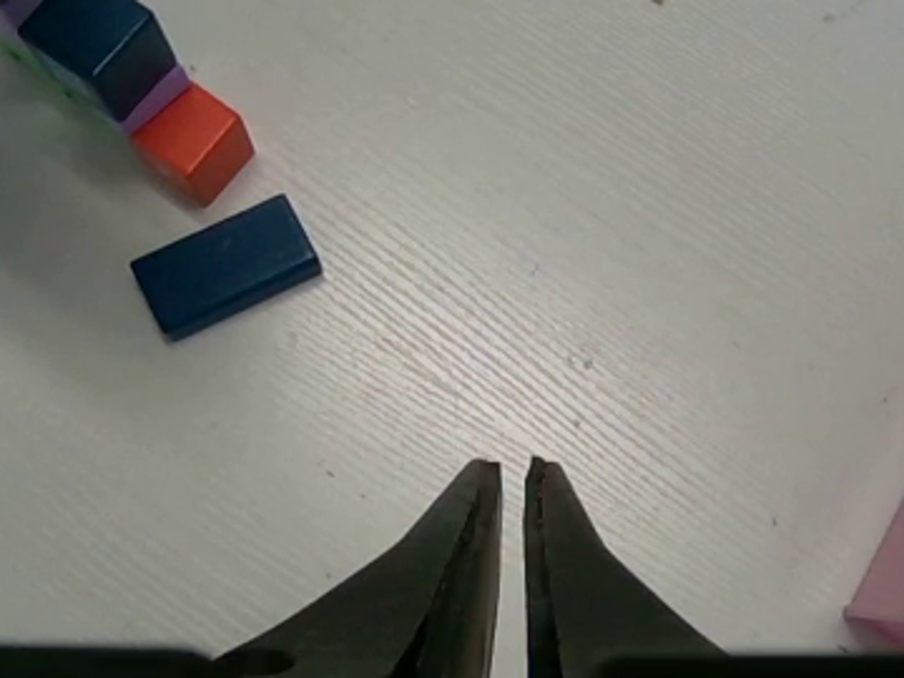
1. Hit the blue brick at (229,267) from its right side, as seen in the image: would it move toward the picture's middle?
no
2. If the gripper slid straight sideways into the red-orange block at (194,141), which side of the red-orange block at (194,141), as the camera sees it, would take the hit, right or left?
right
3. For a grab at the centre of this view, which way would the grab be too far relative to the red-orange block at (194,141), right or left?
right
